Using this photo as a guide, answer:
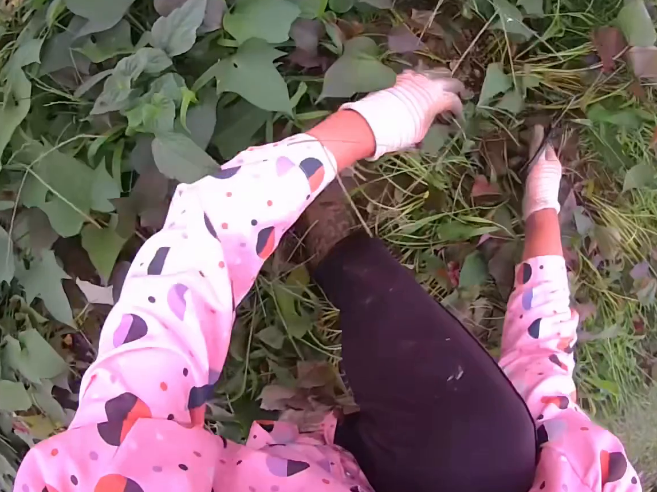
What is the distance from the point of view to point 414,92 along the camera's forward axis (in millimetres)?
346

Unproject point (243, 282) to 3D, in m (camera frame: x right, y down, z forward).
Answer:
(-0.079, 0.034, 0.321)

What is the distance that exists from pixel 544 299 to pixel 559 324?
0.039 meters

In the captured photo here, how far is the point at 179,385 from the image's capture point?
0.211m

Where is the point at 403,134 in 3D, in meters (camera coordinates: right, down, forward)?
(0.079, -0.121, 0.360)

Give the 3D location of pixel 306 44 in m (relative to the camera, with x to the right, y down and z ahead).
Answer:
(-0.030, -0.226, 0.350)

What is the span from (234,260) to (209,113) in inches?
5.80

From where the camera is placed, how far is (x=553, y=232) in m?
0.424

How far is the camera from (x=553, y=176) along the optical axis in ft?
1.403

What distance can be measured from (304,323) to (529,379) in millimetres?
302

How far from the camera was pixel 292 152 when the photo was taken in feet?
1.032

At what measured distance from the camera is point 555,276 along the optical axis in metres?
0.388

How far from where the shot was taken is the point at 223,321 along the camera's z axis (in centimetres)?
26.5

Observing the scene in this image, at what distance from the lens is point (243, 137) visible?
1.270 feet

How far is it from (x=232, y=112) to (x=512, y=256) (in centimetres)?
43.1

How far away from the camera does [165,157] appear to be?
27.7 centimetres

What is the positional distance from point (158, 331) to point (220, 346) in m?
0.063
